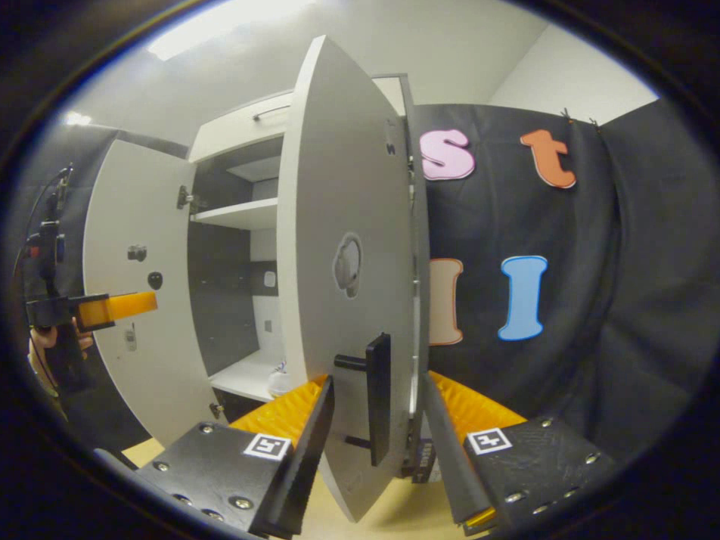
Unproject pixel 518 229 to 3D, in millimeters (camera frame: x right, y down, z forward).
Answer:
(473, -143, 611)

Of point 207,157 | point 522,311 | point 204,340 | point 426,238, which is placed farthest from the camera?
point 522,311

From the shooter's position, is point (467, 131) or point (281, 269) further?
point (467, 131)

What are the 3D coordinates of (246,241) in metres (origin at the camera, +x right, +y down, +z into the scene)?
(-0.351, -0.100, 0.688)

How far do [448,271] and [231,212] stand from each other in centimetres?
60.3

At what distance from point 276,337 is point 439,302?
0.517m

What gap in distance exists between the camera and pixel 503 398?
2.116ft

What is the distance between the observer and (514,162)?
1.984 ft

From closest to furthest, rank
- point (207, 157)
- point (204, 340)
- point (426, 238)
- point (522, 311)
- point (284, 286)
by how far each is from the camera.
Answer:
point (284, 286) → point (426, 238) → point (207, 157) → point (204, 340) → point (522, 311)

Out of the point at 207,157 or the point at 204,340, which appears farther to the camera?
the point at 204,340

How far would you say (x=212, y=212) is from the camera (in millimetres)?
449

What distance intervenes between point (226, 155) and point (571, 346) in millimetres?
1179

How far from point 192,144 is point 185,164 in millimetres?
99

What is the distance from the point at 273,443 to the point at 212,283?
59.3 centimetres

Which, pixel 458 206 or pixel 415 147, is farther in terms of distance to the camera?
pixel 458 206

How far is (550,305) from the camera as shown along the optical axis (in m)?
0.576

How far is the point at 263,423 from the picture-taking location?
0.272 ft

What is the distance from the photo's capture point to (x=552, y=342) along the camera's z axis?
1.895 feet

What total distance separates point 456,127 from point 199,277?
957 millimetres

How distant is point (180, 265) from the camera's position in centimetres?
42.5

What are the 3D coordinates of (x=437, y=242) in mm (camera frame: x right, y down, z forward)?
(232, -95, 701)

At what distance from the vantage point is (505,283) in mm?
637

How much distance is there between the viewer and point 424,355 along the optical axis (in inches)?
13.65
